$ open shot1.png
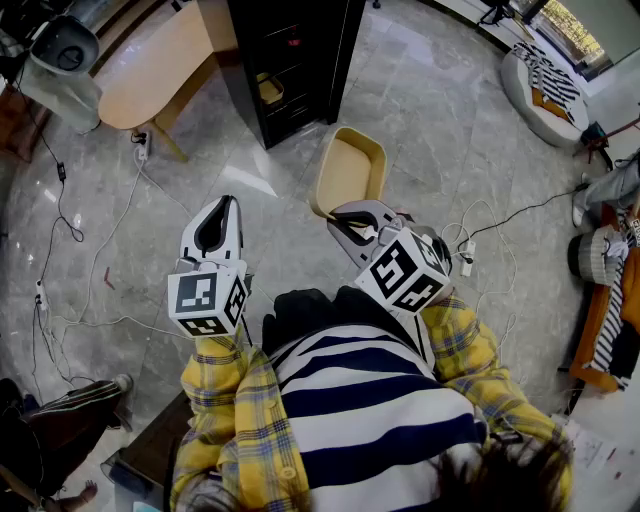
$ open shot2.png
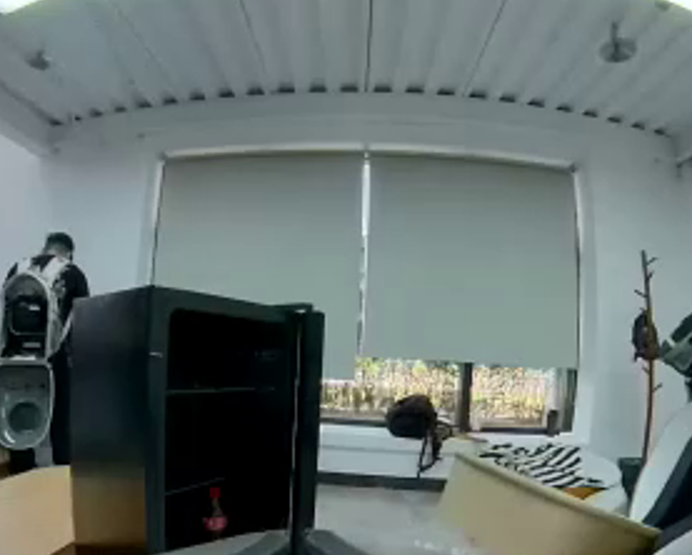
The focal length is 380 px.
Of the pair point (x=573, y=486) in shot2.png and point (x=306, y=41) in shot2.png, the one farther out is point (x=306, y=41) in shot2.png.
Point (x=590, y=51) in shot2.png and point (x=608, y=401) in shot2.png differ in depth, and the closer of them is point (x=590, y=51) in shot2.png.
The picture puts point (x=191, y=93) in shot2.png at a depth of 2.58m.
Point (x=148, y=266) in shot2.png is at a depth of 2.54m.
